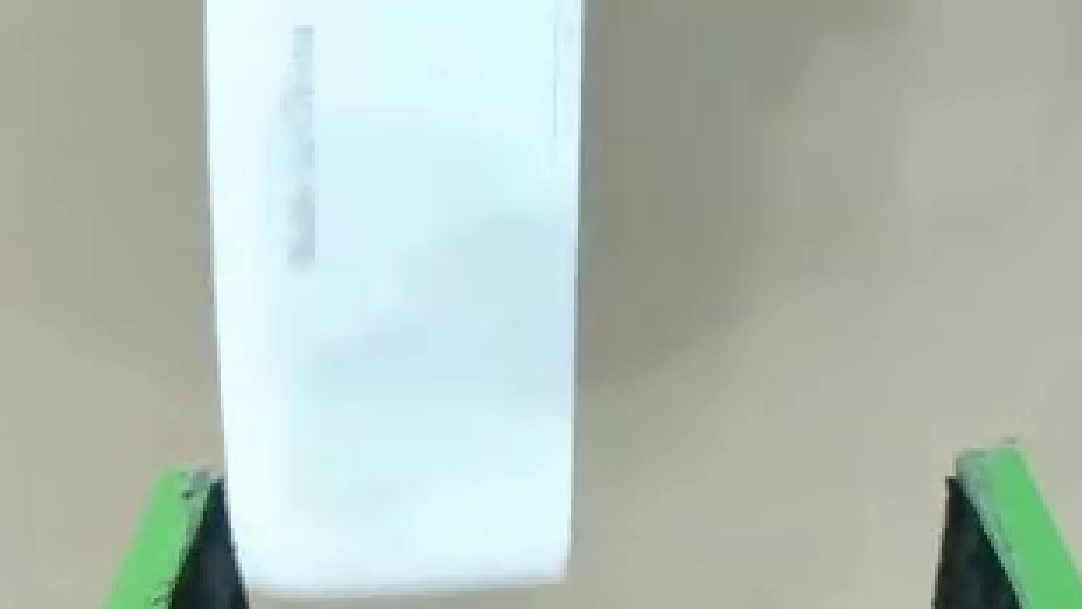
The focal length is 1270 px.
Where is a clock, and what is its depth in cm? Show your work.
Pixel: (393, 106)
Opposite edges: (208, 105), (579, 105)
Apparent size = 579 - 208 = 371 px
Actual size ≈ 4.7 cm
Depth = focal length · actual size / apparent size = 1270 · 4.7 / 371 = 16.1 cm
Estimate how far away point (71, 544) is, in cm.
23.6
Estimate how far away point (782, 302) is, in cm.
24.3
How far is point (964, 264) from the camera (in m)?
0.25
